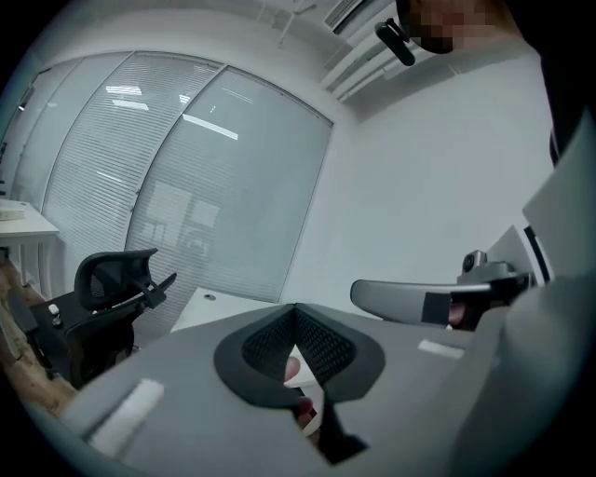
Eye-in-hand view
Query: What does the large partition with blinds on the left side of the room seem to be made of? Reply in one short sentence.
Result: It seems to be made of glass panels.
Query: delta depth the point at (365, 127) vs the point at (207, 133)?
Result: 45.9 cm
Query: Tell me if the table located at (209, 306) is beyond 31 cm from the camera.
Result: yes
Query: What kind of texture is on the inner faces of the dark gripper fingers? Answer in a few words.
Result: A fine grid of small bumps
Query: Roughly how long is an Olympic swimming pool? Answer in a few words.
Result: 50 metres
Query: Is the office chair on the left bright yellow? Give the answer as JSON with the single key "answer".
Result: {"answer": "no"}
